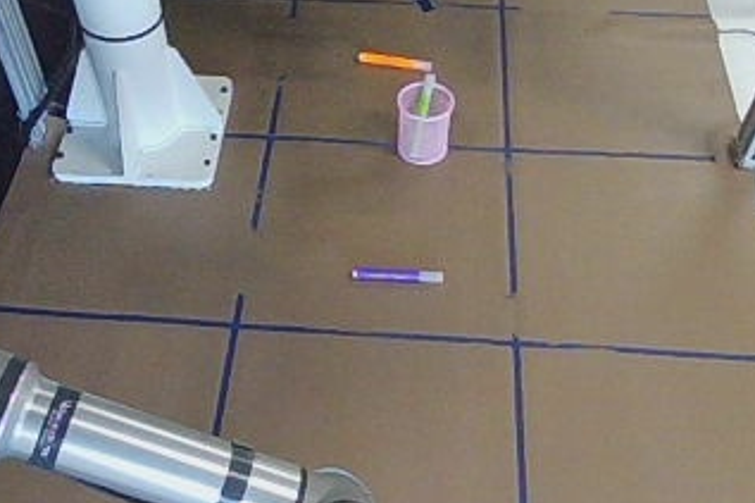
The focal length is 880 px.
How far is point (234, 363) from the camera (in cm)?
122.0
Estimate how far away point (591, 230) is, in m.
1.367
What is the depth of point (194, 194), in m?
1.403
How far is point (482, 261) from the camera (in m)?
1.332
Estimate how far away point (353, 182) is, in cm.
142.7
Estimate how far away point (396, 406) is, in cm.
118.1
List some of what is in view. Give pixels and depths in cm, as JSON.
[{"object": "pink mesh pen holder", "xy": [422, 120], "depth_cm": 145.5}]
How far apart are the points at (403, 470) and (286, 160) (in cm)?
59.9
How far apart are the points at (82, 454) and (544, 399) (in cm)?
65.2
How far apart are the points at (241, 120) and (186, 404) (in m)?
0.573
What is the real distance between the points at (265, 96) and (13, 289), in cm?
56.1
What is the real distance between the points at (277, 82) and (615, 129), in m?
0.595
